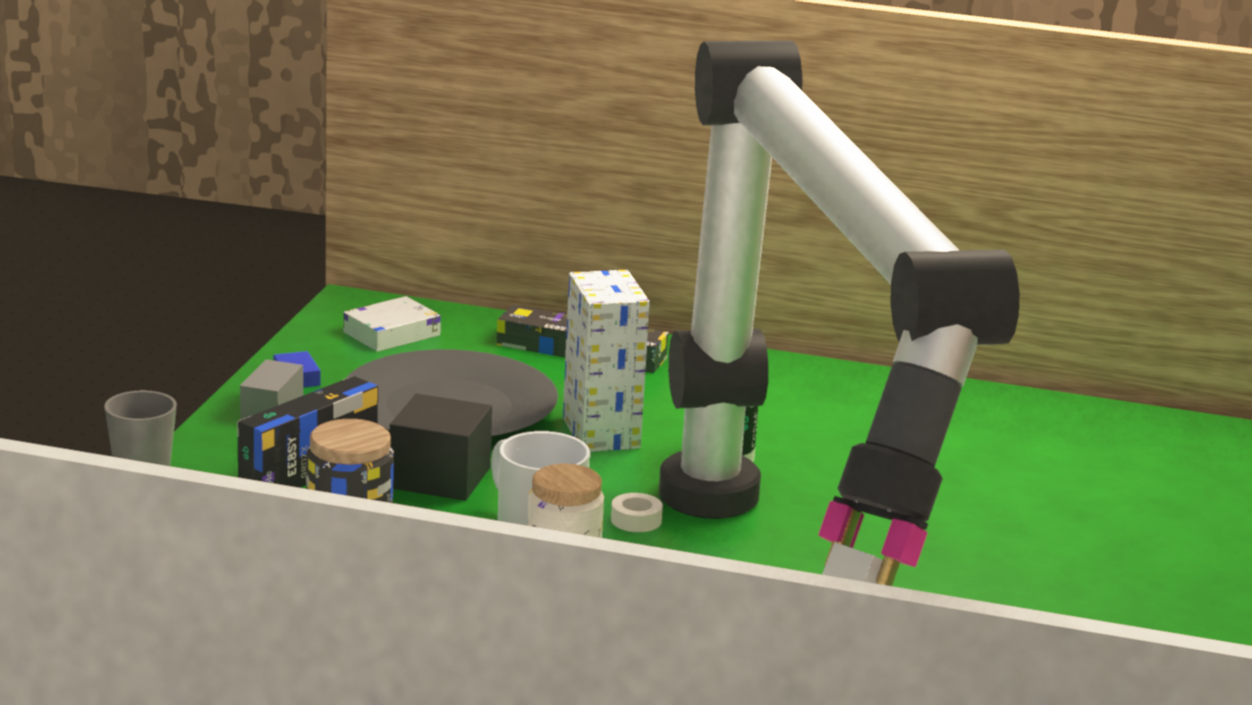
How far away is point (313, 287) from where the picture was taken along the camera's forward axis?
5.17 m

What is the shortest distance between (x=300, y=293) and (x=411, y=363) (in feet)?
7.41

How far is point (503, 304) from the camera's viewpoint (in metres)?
3.15

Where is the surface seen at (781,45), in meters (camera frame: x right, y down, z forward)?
(0.152, -0.300, 2.435)

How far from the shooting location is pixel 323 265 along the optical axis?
529.3 cm

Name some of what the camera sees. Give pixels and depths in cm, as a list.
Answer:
- plate (463,380): 291.3 cm

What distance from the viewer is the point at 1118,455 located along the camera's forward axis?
2.82m

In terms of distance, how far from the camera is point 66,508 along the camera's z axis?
7.099 feet

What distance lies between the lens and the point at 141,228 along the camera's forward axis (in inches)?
214.11

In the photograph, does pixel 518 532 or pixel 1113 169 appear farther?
pixel 1113 169

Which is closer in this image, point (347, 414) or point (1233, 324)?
point (347, 414)

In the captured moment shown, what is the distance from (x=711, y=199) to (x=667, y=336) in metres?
0.52

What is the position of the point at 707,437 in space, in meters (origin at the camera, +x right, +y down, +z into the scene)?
(0.086, 0.090, 2.610)

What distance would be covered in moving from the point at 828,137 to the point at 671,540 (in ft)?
1.63

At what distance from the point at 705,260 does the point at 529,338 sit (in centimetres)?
52.1

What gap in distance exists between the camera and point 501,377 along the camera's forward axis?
9.558 feet

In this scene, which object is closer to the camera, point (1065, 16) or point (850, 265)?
point (850, 265)

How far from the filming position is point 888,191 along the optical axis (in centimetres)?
223.1
